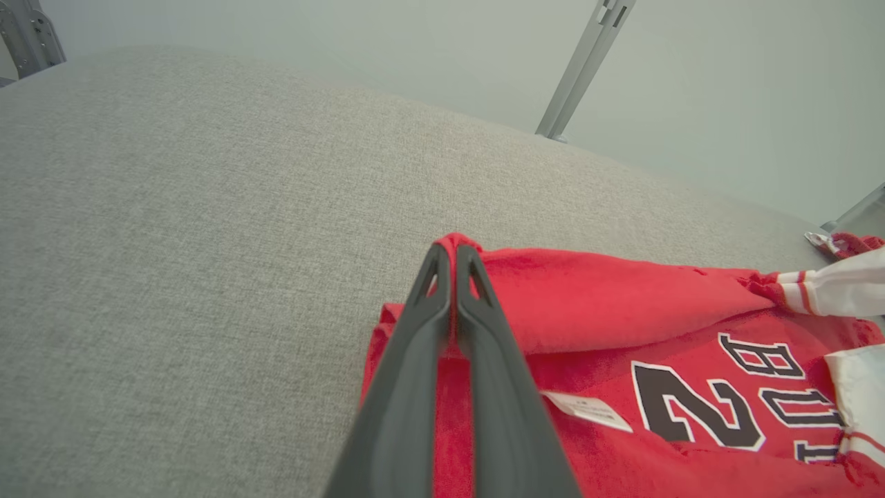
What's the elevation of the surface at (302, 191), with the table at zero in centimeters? 0.0 centimetres
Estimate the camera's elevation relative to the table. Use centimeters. 15.0 centimetres
